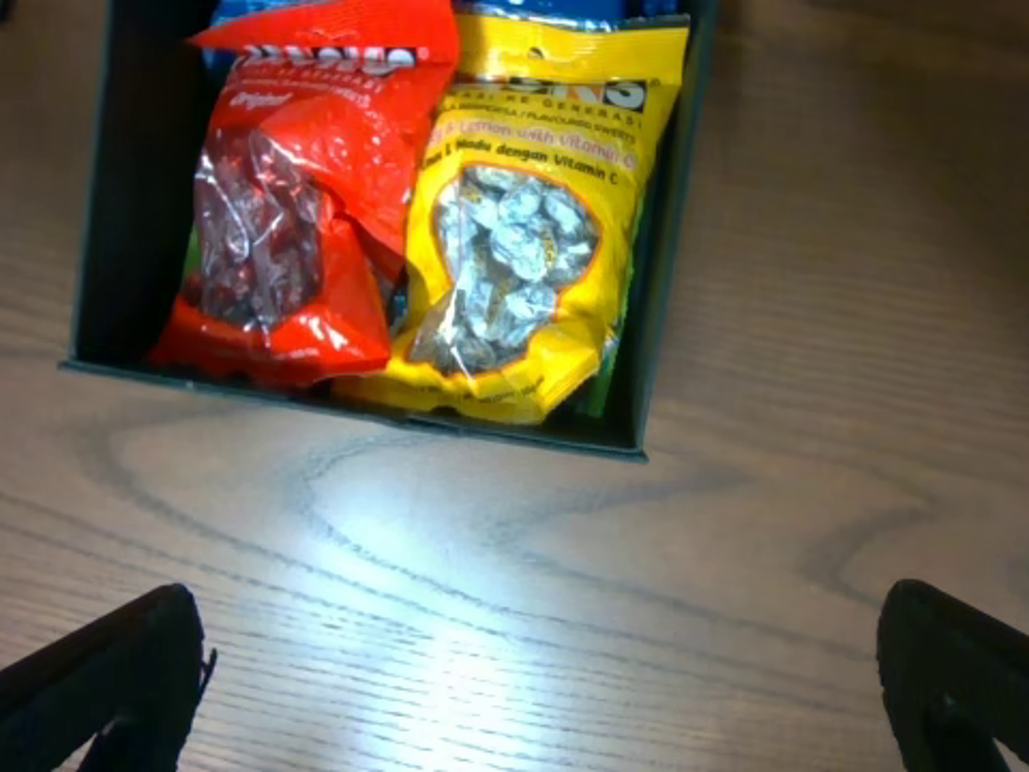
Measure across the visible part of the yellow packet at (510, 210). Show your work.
Actual size ≈ 8.0 cm
Edge pixels: (419, 181), (631, 250)
Size in the image = √((631 - 419)² + (250 - 181)²) = 223 px
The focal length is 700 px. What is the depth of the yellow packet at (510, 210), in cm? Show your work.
Distance from the camera = focal length · actual size / size in the image = 700 · 8.0 / 223 = 25.1 cm
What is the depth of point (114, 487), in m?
0.317
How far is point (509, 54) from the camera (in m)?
0.251
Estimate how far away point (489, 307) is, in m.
0.249
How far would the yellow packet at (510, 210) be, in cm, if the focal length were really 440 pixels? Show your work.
Distance from the camera = focal length · actual size / size in the image = 440 · 8.0 / 223 = 15.8 cm
